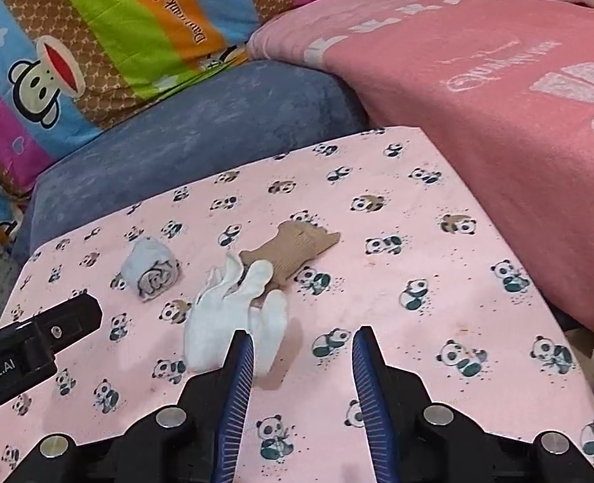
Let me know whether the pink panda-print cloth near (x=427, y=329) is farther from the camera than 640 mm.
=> No.
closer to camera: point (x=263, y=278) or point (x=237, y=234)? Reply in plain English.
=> Looking at point (x=263, y=278) and point (x=237, y=234), the camera sits closer to point (x=263, y=278).
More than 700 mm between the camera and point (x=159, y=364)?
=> No.
